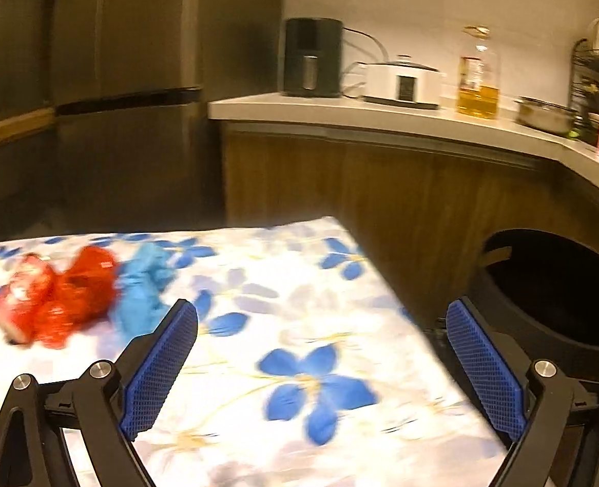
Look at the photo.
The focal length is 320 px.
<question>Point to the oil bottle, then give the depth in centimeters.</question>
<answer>column 478, row 87, 85.4 cm</answer>
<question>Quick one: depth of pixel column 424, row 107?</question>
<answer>88.4 cm</answer>
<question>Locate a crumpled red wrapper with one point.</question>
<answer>column 54, row 301</answer>
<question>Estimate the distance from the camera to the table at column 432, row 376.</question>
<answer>25.8 cm</answer>
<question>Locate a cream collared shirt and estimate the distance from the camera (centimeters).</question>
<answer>There isn't a cream collared shirt in this view.</answer>
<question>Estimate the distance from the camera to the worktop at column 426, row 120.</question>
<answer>67.9 cm</answer>
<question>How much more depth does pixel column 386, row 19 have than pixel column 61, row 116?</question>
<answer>13.6 cm</answer>
